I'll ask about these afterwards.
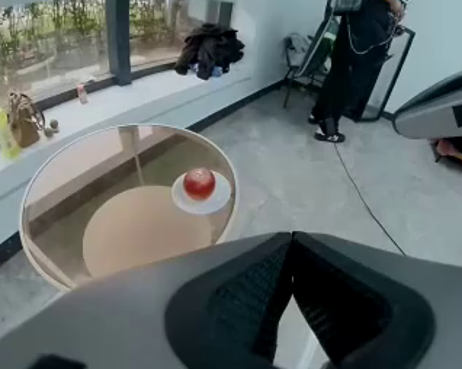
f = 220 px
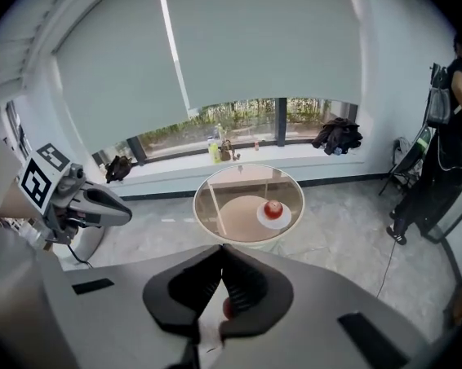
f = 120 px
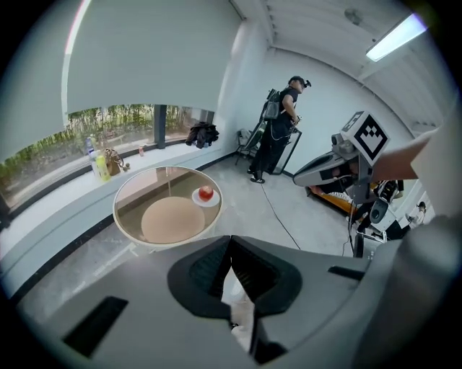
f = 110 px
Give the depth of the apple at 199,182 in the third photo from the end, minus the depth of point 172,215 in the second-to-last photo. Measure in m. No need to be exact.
-0.7 metres
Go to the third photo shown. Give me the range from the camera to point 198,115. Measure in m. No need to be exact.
1.6 metres
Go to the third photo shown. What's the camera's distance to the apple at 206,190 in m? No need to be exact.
0.6 metres
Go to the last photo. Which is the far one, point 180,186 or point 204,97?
Point 204,97
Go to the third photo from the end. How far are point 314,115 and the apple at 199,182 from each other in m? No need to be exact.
1.7 metres
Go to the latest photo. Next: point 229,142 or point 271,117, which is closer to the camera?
Point 271,117
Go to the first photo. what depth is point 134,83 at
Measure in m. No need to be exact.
1.3 metres
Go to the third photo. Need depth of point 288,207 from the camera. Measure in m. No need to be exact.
1.6 metres
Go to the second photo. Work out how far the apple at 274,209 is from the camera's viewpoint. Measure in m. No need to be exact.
0.5 metres
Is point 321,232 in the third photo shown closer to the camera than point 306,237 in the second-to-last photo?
No
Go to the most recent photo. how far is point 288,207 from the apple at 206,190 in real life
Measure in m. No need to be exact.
1.5 metres
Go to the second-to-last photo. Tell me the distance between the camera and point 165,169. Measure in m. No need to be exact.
1.3 metres
